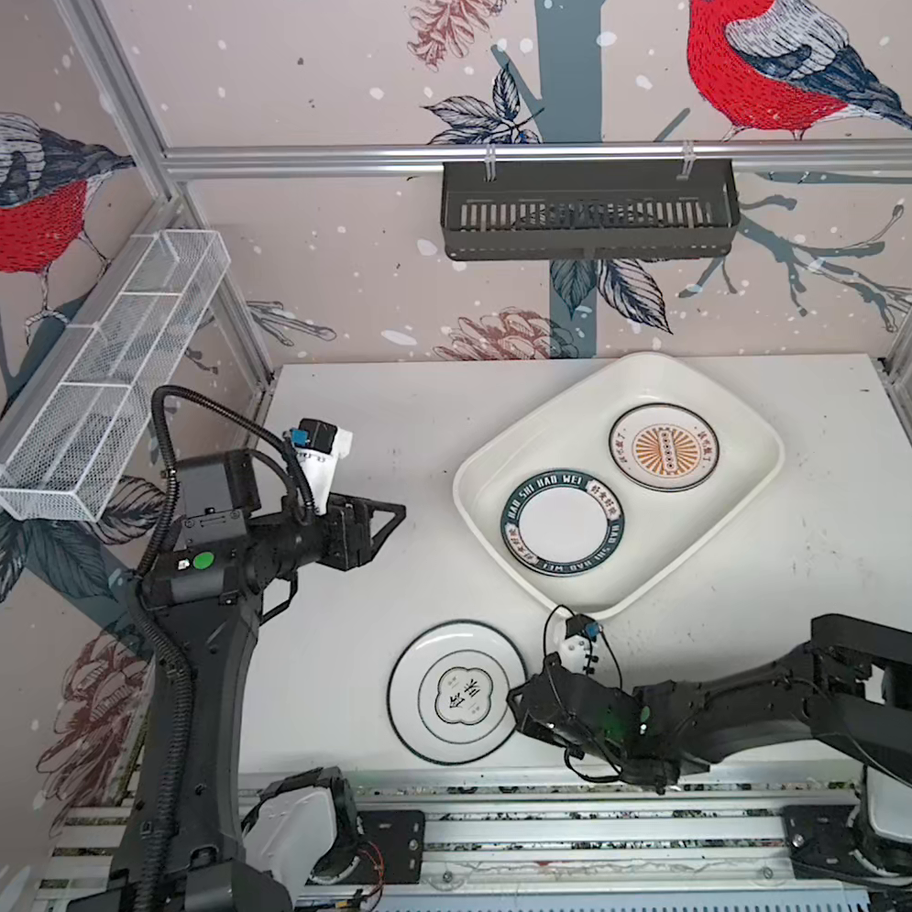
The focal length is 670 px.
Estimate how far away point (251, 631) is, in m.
0.518
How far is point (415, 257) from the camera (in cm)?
110.0
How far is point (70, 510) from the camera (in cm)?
65.2
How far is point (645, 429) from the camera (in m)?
1.119
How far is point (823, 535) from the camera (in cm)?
101.4
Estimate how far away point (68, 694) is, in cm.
78.8
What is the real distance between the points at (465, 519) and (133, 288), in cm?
52.3
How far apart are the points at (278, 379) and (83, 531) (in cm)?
48.7
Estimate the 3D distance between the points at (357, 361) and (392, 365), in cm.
7.5
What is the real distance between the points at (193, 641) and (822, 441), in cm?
98.3
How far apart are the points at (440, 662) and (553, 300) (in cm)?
63.0
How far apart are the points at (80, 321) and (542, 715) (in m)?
0.697
